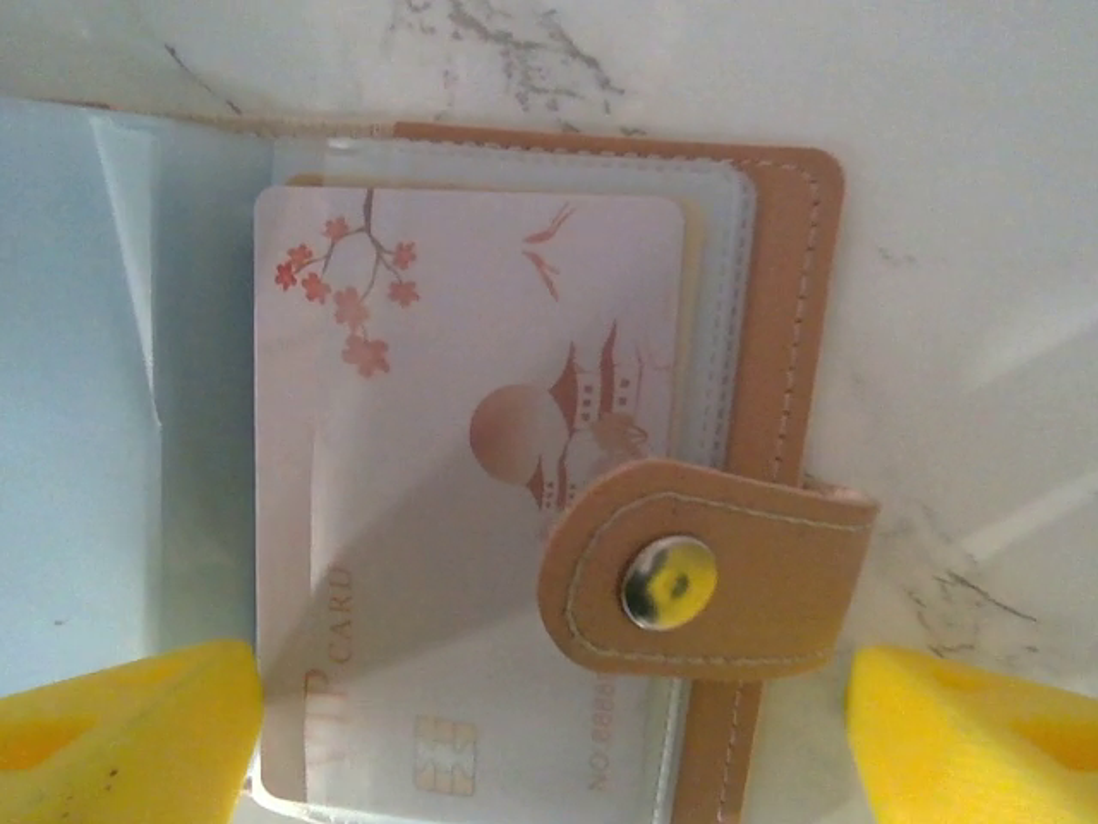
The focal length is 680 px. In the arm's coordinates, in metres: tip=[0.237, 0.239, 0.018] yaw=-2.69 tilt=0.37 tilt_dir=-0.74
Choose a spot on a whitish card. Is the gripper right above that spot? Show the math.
Whitish card: pixel (446, 447)
Where the gripper would land: (552, 678)
Offset right in the image ≈ -0.013 m
Offset up in the image ≈ 0.033 m
Image right, in the arm's axes = (cos(yaw), sin(yaw)) = (cos(-2.69), sin(-2.69)) = (-0.900, -0.436)
Image up, in the arm's axes = (-sin(yaw), cos(yaw)) = (0.436, -0.900)
Move = offset right × image right + offset up × image up = -0.013 × (-0.900, -0.436) + 0.033 × (0.436, -0.900) = (0.026, -0.024) m
Goal = tip + move = (0.237, 0.239) + (0.026, -0.024) = (0.263, 0.215) m
Length of the move = √(0.026² + (-0.024)²) = 0.035 m
Lined up (within 0.02 m)? 0.035 ≥ 0.02, so no
